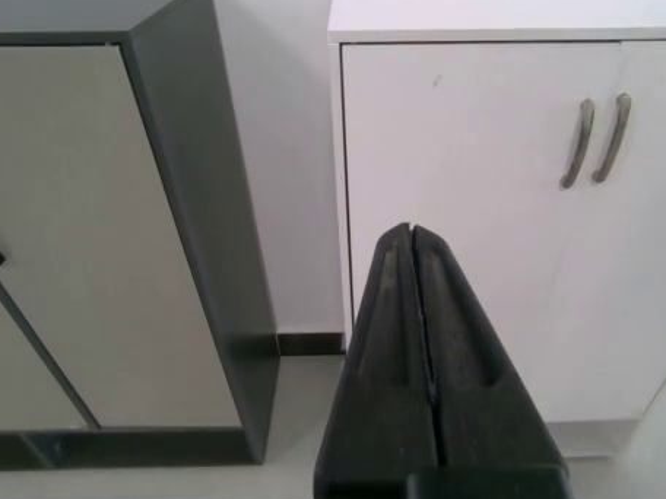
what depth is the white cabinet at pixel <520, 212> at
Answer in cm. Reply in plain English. It's about 49.1 centimeters away.
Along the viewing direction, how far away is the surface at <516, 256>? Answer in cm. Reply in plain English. Estimated at 52.9 centimeters.
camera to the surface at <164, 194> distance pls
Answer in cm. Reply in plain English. Around 49.6 centimeters.
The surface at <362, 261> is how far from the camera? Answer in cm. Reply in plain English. Looks like 53.8 centimeters.
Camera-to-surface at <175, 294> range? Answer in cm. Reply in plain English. Somewhere near 58.6 centimeters.
